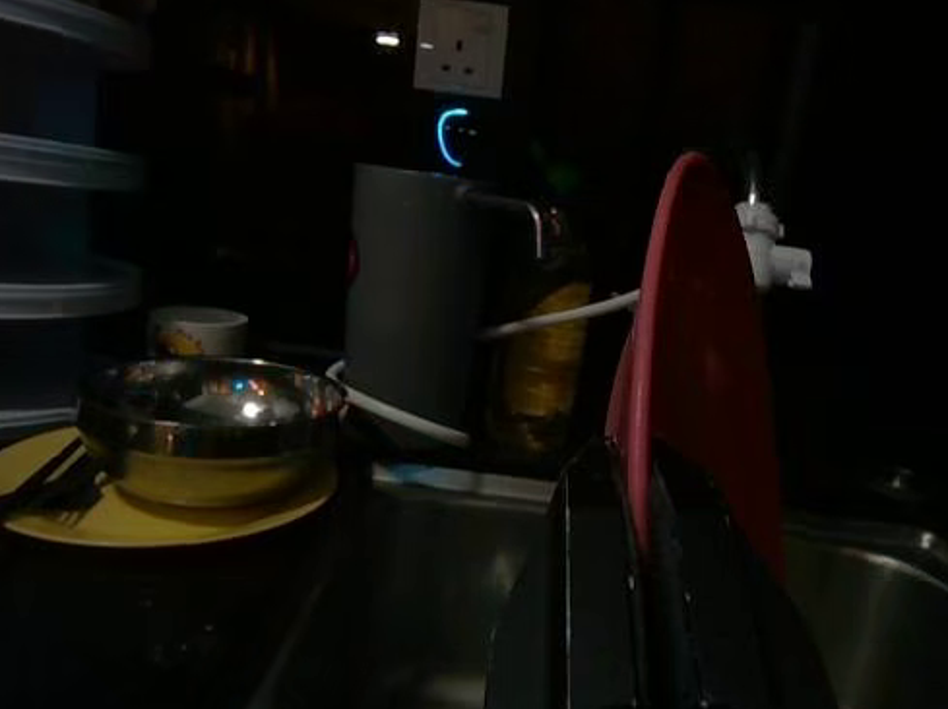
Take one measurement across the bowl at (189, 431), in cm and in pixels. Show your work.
Physical size ≈ 14.8 cm
Endpoints: (78, 425), (333, 439)
Apparent size = √((333 − 78)² + (439 − 425)²) = 255 px
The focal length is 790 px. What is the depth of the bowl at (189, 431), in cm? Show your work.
Distance from the camera = focal length × physical size / apparent size = 790 × 14.8 / 255 = 45.9 cm
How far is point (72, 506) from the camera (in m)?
0.47
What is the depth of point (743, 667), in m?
0.07
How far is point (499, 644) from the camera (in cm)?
7.7
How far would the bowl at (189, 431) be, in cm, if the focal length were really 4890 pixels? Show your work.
Distance from the camera = focal length × physical size / apparent size = 4890 × 14.8 / 255 = 283.8 cm
